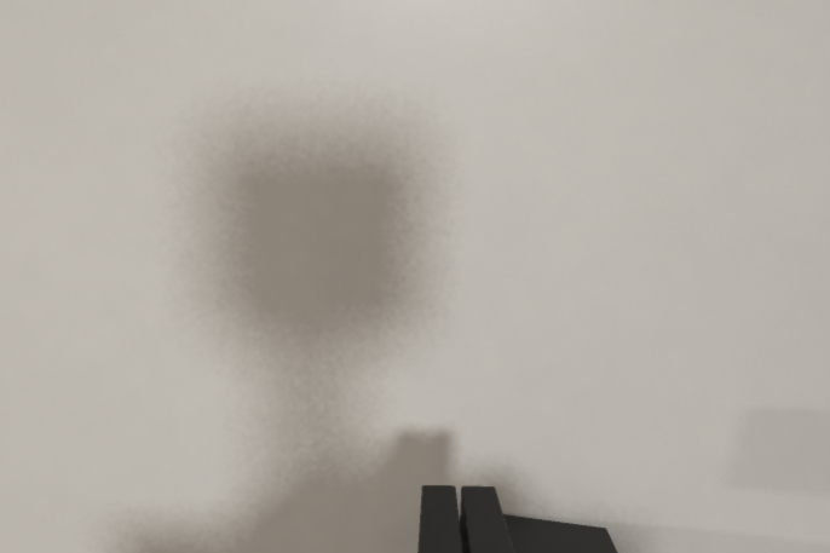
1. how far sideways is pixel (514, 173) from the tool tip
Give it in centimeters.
Roughly 1.1 centimeters right.
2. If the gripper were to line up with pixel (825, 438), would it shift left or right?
Right, that's it.
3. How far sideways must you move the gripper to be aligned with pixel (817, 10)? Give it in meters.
About 0.062 meters right, I think.
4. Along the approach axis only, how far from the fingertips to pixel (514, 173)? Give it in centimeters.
Close to 3.6 centimeters.
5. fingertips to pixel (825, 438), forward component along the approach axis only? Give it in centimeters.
Pixel (825, 438) is 3.7 centimeters ahead.
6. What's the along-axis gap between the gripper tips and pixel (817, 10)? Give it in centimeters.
3.7 centimeters along the approach axis.
